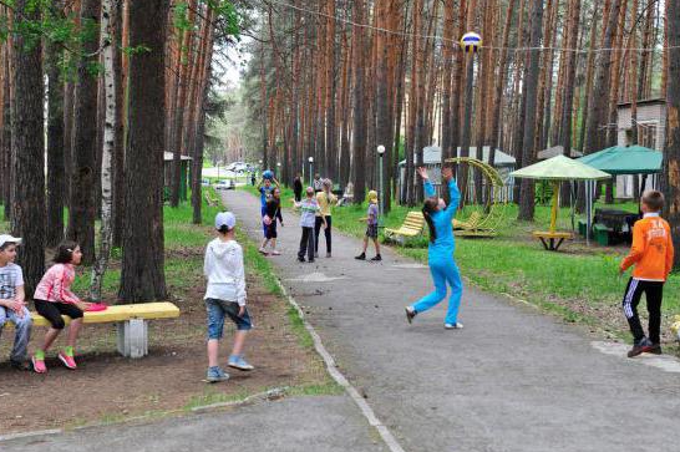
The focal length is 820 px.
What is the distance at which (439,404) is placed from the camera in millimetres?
6358

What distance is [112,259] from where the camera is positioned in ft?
54.3

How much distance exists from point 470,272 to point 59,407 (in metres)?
10.2

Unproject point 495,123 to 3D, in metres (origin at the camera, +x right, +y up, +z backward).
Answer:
(6.33, 4.17, -33.26)

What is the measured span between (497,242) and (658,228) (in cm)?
1425

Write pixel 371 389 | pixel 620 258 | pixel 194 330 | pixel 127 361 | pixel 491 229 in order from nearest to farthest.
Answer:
pixel 371 389
pixel 127 361
pixel 194 330
pixel 620 258
pixel 491 229

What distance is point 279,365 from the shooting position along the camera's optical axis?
25.9 feet

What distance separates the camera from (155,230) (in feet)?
36.0

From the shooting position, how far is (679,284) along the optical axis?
13.3 m

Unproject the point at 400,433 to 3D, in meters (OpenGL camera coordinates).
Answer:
(0.41, -1.42, -5.58)

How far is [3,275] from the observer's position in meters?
7.86

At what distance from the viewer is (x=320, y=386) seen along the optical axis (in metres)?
6.81

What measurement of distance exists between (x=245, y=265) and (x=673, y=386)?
10.2 meters

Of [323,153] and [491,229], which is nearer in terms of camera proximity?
[491,229]

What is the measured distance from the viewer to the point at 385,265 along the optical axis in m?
16.6

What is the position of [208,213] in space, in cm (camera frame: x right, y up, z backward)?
(-532, 50, -3304)

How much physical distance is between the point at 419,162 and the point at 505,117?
34007mm

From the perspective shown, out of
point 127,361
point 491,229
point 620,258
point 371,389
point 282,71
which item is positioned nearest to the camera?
point 371,389

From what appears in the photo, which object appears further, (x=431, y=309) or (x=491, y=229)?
(x=491, y=229)

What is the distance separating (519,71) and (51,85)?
131 feet

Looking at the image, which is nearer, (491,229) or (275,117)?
(491,229)

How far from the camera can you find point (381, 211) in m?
27.9

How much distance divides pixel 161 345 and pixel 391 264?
822cm
